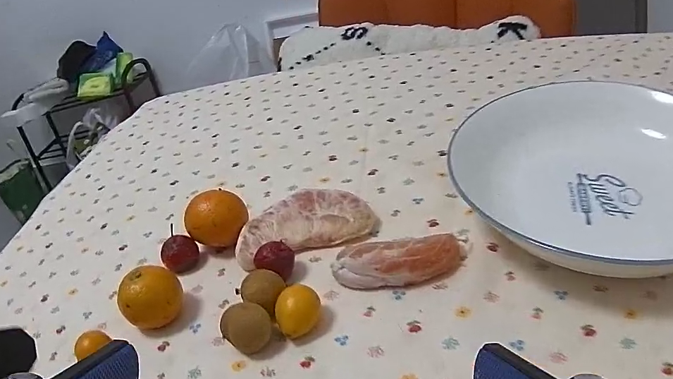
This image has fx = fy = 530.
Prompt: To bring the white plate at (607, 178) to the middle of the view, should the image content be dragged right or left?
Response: left

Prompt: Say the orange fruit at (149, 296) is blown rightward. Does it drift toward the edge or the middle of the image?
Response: the middle

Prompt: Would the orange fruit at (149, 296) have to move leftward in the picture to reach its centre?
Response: no

